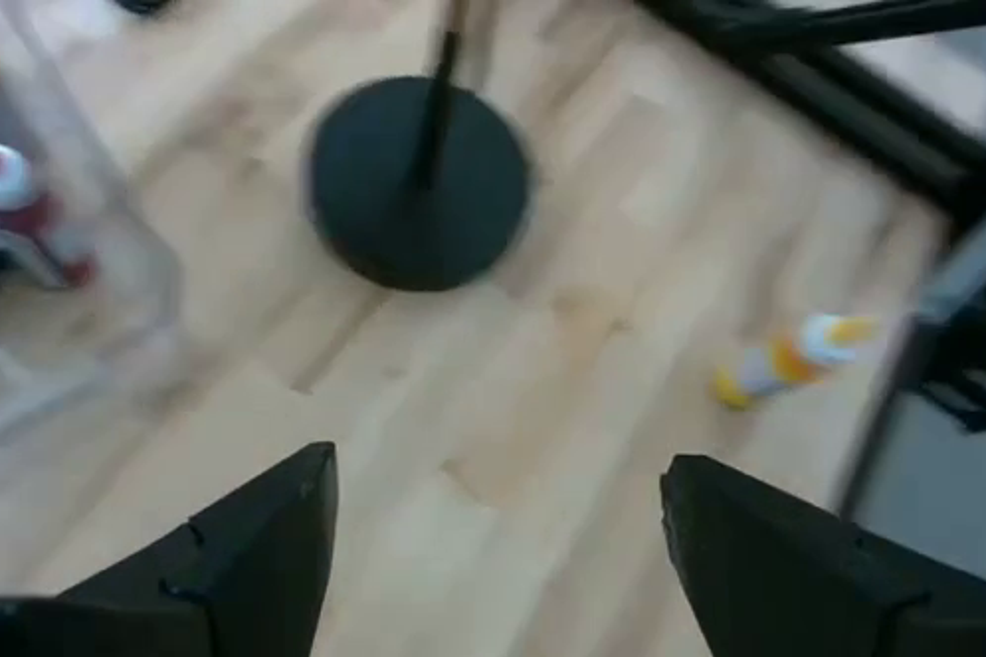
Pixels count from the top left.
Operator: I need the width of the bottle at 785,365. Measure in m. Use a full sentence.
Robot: The physical width of the bottle at 785,365 comes out to 0.031 m.
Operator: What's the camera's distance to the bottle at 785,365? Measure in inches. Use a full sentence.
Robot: The range from the camera to the bottle at 785,365 is 14.7 in.
